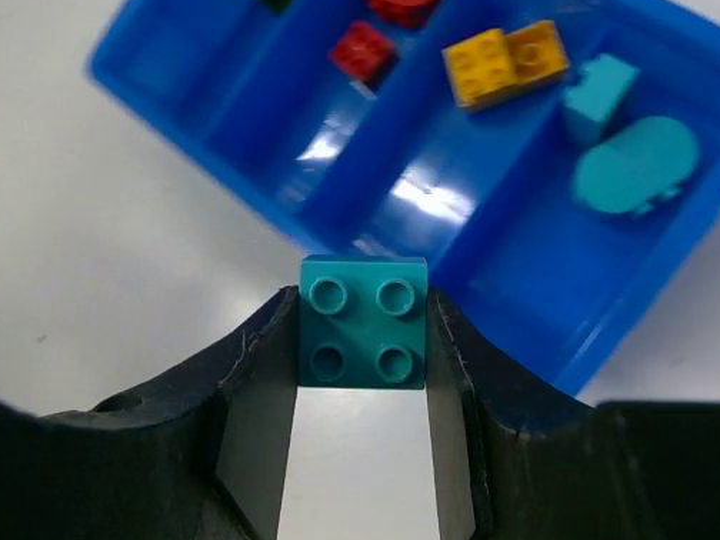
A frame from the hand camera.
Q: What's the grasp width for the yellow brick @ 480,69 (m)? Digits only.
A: 0.036
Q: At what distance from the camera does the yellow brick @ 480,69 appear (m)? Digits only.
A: 0.317
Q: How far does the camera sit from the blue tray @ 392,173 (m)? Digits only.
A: 0.370
